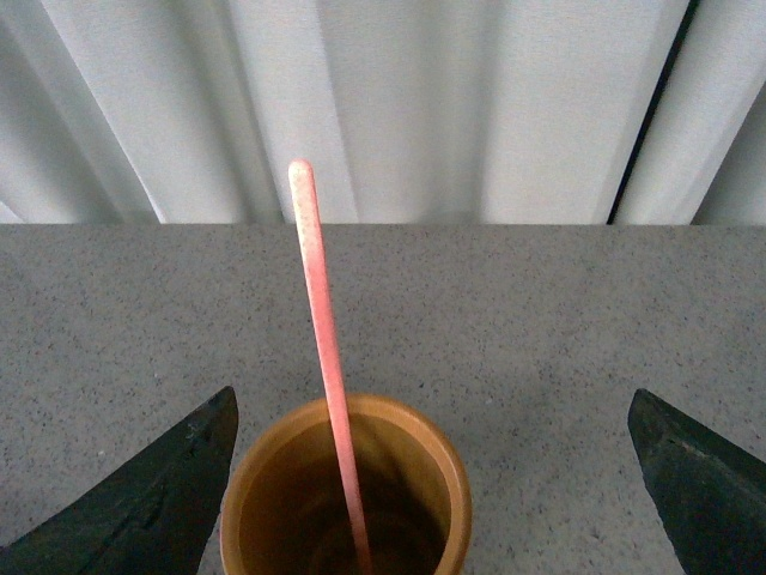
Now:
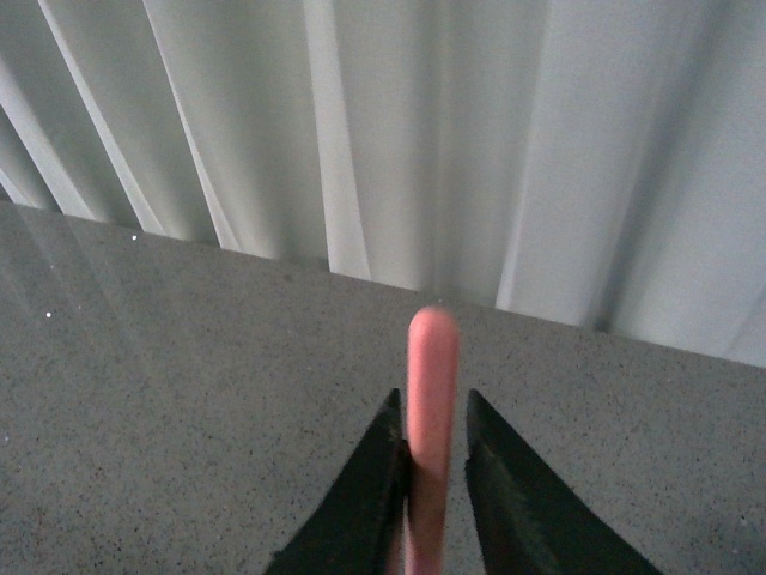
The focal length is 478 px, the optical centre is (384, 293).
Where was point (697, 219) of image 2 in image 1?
[265, 91]
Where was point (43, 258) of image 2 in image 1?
out of view
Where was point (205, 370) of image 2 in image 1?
out of view
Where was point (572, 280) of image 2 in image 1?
[202, 179]
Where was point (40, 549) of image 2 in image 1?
out of view
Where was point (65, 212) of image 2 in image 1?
out of view
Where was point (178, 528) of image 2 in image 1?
out of view
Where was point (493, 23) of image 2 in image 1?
out of view
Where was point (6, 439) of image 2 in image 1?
out of view
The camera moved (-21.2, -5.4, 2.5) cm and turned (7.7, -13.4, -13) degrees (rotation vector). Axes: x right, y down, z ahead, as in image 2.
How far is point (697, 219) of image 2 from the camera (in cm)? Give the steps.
In image 1: (265, 91)
Lens distortion: small
Corrected for the turn = (265, 91) rotated by (-7.7, 13.4, 13) degrees = (419, 158)
Disparity in x = 419 − 697 = -278 px
Pixels from centre = 419 − 384 = 35 px
Depth = (focal length × move right − pixels from centre × move ahead) ÷ disparity = (478 × (-21.2) − 35 × 2.5) ÷ (-278) = (-10133.6 − 87.5) ÷ (-278) = -10221.1 ÷ (-278) = 36.8 cm
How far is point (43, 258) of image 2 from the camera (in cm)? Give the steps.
In image 1: out of view, so can't triangulate
Depth by eye ≈ 60.2 cm
